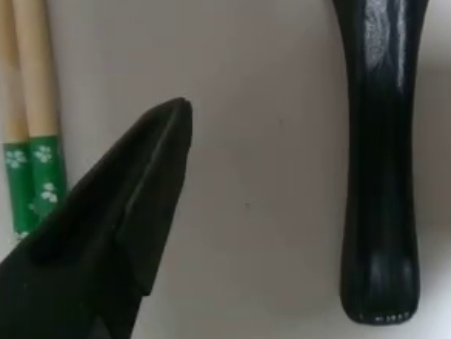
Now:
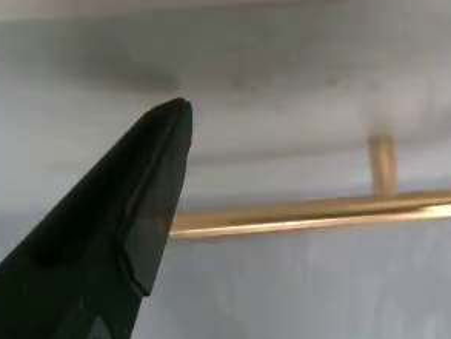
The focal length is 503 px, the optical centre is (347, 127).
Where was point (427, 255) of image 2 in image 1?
hidden
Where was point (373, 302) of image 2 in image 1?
hidden
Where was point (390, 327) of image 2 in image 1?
hidden
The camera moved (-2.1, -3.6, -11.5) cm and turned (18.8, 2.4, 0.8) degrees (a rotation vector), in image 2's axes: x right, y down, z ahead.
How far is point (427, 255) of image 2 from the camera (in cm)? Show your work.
Same point in image 1: hidden, so can't triangulate
Estimated depth ≈ 63.8 cm
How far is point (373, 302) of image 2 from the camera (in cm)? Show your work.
Same point in image 1: hidden, so can't triangulate
Estimated depth ≈ 62.4 cm
